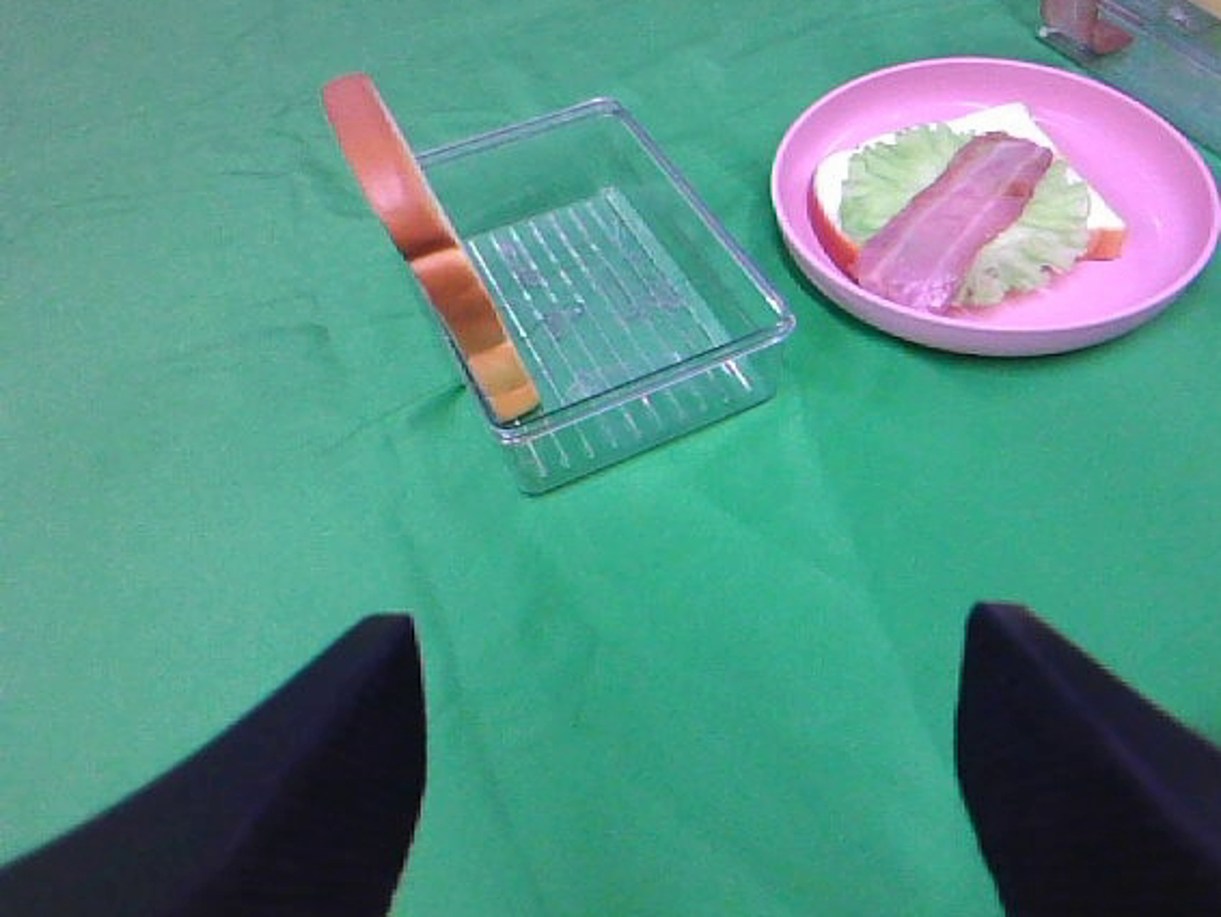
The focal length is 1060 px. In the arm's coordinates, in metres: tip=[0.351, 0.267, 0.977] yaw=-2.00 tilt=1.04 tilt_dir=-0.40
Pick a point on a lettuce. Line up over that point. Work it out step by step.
Lettuce: at (1047, 240)
Going straight down, the gripper lands: below the picture
Gap right in the picture ≈ 0.163 m
Gap up in the picture ≈ 0.315 m
Picture right, in the arm's axes = (cos(yaw), sin(yaw)) = (cos(-2.00), sin(-2.00)) = (-0.416, -0.909)
Picture up, in the arm's axes = (-sin(yaw), cos(yaw)) = (0.909, -0.416)
Move = gap right × picture right + gap up × picture up = 0.163 × (-0.416, -0.909) + 0.315 × (0.909, -0.416) = (0.219, -0.279) m
Target = tip + move = (0.351, 0.267) + (0.219, -0.279) = (0.570, -0.012) m
Distance to move = √(0.219² + (-0.279)²) = 0.355 m
Lined up to begin with (within 0.02 m)? 0.355 ≥ 0.02, so no
